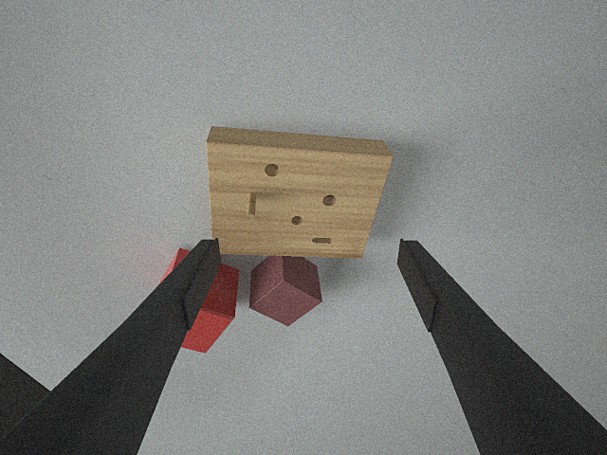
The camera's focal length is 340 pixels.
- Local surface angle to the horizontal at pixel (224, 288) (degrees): 90°
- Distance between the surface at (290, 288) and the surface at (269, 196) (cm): 5.9 centimetres
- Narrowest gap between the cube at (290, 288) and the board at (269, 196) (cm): 0.6 centimetres
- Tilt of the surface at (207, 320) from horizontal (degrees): 0°
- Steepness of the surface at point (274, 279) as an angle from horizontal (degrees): 89°
